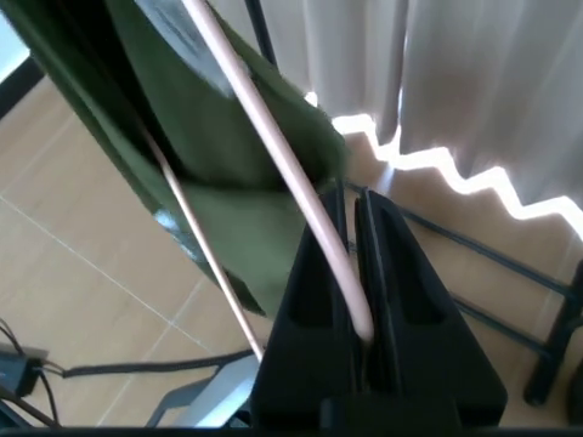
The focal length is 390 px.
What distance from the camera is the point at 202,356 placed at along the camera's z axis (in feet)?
3.31

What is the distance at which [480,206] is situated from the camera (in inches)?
39.33

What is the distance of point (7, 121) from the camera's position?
4.599ft

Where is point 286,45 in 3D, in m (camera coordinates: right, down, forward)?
(-0.013, -0.430, 0.983)

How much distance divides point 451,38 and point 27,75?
1.42m

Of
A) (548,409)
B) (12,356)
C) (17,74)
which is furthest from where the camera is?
(17,74)

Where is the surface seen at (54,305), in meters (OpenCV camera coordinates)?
(-0.656, 0.241, 1.139)

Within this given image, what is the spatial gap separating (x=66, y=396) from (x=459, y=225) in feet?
3.62

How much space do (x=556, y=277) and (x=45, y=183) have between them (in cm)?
147.6

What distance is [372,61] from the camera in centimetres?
87.9

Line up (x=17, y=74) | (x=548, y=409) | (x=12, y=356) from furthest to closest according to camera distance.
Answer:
1. (x=17, y=74)
2. (x=12, y=356)
3. (x=548, y=409)

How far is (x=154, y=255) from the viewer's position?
112.6 centimetres

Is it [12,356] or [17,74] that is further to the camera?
[17,74]

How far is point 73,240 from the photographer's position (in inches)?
47.07

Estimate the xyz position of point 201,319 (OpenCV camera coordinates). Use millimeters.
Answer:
(-232, 263, 1039)

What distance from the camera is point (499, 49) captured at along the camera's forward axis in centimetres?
69.4

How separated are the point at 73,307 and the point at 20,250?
0.27m

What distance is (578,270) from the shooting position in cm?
88.5

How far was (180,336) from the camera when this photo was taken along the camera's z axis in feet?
3.40

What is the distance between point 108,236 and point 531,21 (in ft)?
3.75

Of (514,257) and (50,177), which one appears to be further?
(50,177)

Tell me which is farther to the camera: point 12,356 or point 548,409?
point 12,356

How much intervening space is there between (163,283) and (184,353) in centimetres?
19.8
